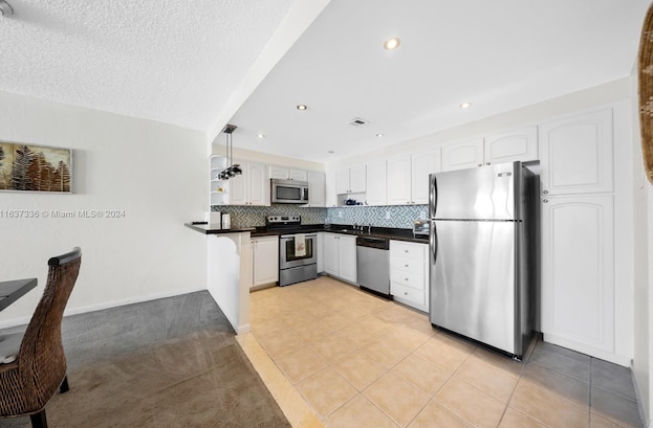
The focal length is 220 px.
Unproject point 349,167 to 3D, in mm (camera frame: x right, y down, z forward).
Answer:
(438, -889, 4266)

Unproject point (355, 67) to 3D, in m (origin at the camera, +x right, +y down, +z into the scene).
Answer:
(0.22, -1.11, 1.68)

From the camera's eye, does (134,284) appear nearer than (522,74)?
No

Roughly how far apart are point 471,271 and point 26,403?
3089mm

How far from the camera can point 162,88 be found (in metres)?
2.32

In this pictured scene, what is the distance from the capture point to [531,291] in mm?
2100

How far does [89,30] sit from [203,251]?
2.74 metres

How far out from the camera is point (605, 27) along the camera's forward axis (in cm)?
135

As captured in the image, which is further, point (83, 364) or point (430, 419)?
point (83, 364)

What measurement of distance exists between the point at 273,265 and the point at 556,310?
339cm

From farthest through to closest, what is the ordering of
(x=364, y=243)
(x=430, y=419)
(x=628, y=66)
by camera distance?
1. (x=364, y=243)
2. (x=628, y=66)
3. (x=430, y=419)

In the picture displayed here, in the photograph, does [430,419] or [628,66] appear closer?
[430,419]

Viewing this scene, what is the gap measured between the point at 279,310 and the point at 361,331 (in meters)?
1.08

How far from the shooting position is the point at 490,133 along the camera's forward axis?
248cm

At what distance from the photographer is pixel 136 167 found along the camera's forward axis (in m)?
3.02

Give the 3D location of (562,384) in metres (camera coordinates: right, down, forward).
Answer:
(1.71, 1.24, 1.61)

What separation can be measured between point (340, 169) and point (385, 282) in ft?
7.77

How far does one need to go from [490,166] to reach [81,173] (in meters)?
4.52

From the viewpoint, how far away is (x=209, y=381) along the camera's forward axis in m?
1.63

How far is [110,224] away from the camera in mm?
2856

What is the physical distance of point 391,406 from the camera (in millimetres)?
1433

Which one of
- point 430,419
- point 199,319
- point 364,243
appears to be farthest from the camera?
point 364,243

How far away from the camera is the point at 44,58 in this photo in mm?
1871
